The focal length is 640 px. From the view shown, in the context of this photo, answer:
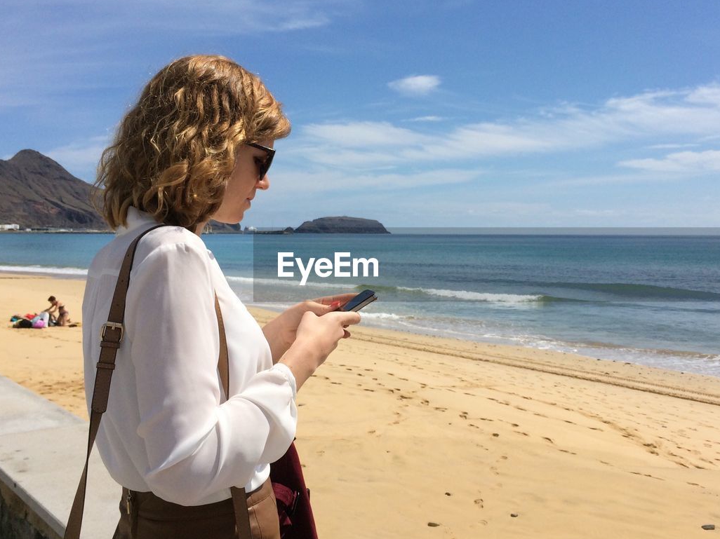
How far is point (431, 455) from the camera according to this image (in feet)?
17.3

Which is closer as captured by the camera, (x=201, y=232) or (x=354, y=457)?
(x=201, y=232)

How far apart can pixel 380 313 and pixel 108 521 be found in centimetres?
1881

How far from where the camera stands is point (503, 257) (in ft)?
228

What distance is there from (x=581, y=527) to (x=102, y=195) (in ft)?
12.1

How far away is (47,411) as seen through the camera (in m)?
3.75

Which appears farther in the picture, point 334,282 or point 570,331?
point 334,282

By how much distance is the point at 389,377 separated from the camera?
907cm

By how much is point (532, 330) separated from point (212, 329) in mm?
17897

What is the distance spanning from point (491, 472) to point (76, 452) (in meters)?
3.11

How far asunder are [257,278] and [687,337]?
26.3 meters

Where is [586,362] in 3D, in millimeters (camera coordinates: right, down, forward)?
(4704, 1925, 13126)

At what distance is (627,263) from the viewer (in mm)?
59961

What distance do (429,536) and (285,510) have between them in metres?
2.48

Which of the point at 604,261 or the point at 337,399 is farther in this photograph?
the point at 604,261

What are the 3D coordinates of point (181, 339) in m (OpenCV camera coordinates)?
(-0.29, 0.11, 1.05)

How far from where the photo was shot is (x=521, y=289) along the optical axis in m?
34.4

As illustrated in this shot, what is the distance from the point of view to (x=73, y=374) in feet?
25.6

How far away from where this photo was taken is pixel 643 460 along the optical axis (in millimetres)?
5899

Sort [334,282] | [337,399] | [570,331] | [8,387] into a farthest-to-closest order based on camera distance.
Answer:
[334,282] → [570,331] → [337,399] → [8,387]

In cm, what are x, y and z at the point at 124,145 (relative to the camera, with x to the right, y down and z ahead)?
(-47, -25, 130)

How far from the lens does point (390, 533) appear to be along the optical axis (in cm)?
371

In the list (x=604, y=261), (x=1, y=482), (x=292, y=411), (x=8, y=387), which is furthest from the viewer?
(x=604, y=261)
